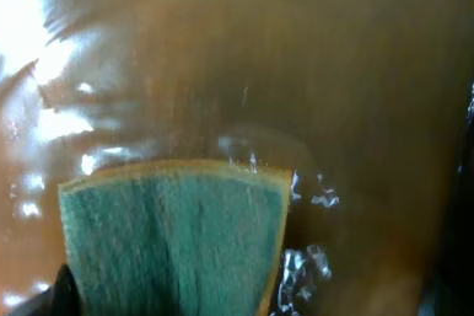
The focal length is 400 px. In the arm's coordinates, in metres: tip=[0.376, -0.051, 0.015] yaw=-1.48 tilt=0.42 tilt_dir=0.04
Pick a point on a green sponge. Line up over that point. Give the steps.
Green sponge: at (174, 223)
Where the gripper would land: (256, 290)
Offset right in the image ~ -0.020 m
Offset up in the image ~ 0.017 m
Image right, in the arm's axes = (cos(yaw), sin(yaw)) = (cos(-1.48), sin(-1.48)) = (0.091, -0.996)
Image up, in the arm's axes = (-sin(yaw), cos(yaw)) = (0.996, 0.091)
Move = offset right * image right + offset up * image up = -0.020 * (0.091, -0.996) + 0.017 * (0.996, 0.091) = (0.015, 0.021) m
Target = tip + move = (0.376, -0.051) + (0.015, 0.021) = (0.391, -0.030) m
Distance to move = sqrt(0.015**2 + 0.021**2) = 0.026 m
Lined up already (within 0.02 m)? 0.026 >= 0.02, so no
